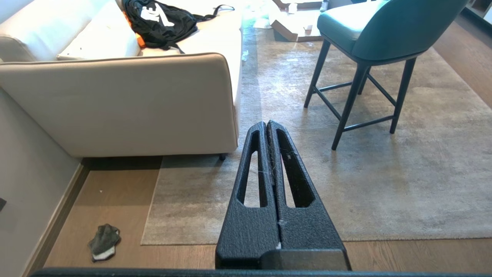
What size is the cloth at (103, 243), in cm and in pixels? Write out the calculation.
Physical span ≈ 11.3 cm
Endpoints: (92, 238), (115, 249)
Span in the image = √((115 − 92)² + (249 − 238)²) = 25 px
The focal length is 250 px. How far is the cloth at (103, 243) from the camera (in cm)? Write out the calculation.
Distance = focal length × physical span / span in the image = 250 × 11.3 / 25 = 113.0 cm
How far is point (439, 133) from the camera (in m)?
1.42
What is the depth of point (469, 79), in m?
1.72
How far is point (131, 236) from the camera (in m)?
1.13
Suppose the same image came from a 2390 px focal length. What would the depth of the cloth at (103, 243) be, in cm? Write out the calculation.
Distance = focal length × physical span / span in the image = 2390 × 11.3 / 25 = 1080.3 cm
